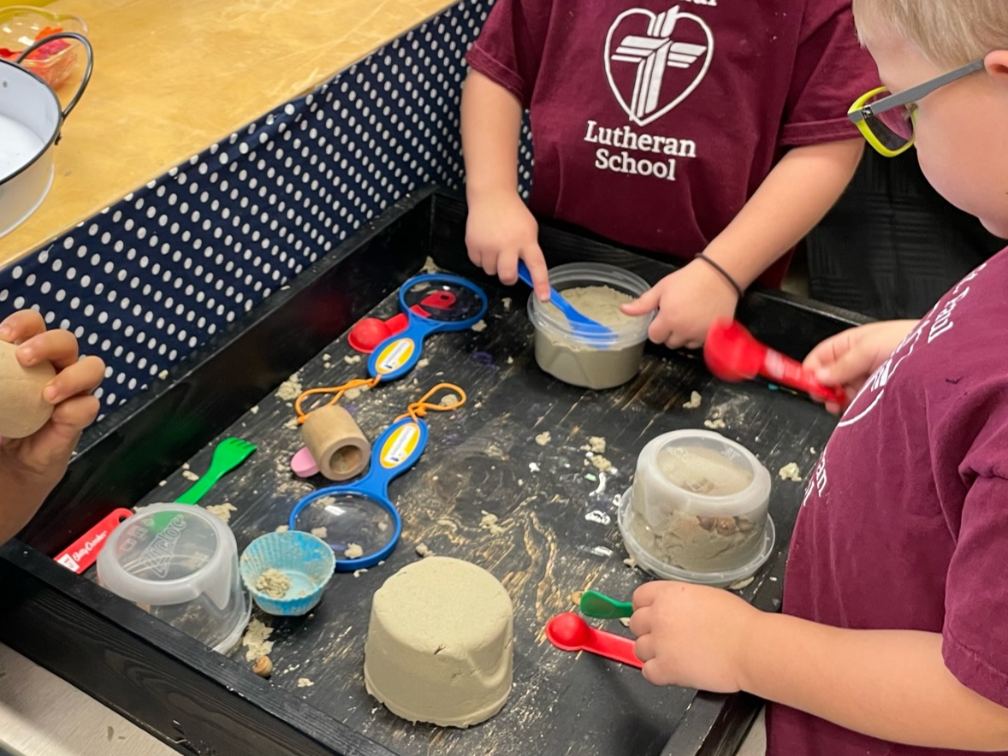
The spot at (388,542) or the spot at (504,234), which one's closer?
Should be the spot at (388,542).
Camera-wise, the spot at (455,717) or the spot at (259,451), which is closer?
The spot at (455,717), it seems.
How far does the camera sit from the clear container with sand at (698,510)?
Its depth is about 1.18 m.
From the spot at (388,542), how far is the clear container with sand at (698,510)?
roughly 0.22 m
